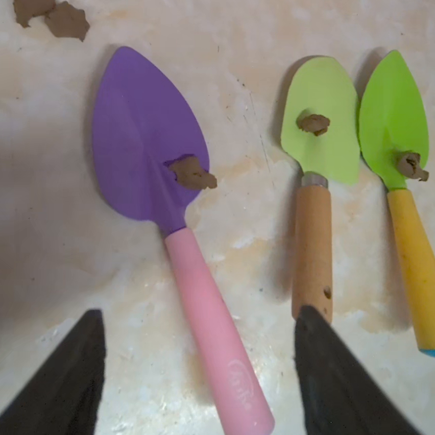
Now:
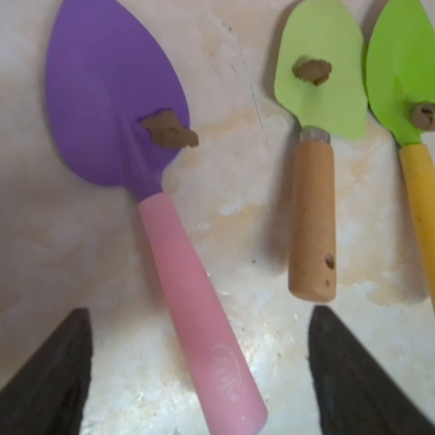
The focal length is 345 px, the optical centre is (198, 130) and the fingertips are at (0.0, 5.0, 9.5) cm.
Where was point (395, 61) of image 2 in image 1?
[384, 115]
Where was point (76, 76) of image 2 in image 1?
[116, 125]
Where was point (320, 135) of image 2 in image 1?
[319, 180]
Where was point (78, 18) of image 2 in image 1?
[120, 77]
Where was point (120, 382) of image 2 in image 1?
[147, 393]
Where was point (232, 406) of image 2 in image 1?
[245, 413]
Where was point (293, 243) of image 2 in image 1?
[296, 275]
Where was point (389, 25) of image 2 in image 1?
[379, 83]
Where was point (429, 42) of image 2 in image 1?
[413, 98]
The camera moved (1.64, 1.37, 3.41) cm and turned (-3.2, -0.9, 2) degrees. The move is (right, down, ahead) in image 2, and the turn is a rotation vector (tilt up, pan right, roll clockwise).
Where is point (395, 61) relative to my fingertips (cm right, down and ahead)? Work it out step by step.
Same point in image 1: (384, 115)
Lens distortion: small, but non-square pixels can throw off triangulation
Estimated depth: about 25.0 cm
Right of the camera: about 14.3 cm
Down from the camera: about -4.7 cm
From the fingertips = (right, down, depth) - fingertips = (14.3, -4.7, 25.0) - (0.0, 5.0, 9.5) = (14.3, -9.7, 15.5) cm
Between the fingers? no
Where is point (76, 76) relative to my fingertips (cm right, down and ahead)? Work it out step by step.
Same point in image 1: (116, 125)
Lens distortion: small
Corrected for the turn = (116, 125) rotated by (3.2, 0.9, -2) degrees = (121, 109)
Shift in x = 121 - 76 = 45 px
Pixels from centre = 121 - 198 = -77 px
Depth = (focal length * move right - pixels from centre * move ahead) / shift = (345 * 1.64 - (-77) * 3.41) / 45 = (565.8 - (-262.57)) / 45 = 828.37 / 45 = 18.4 cm
Right of the camera: about -6.5 cm
Down from the camera: about -2.7 cm
From the fingertips = (right, down, depth) - fingertips = (-6.5, -2.7, 18.4) - (0.0, 5.0, 9.5) = (-6.5, -7.7, 8.9) cm
Between the fingers? no
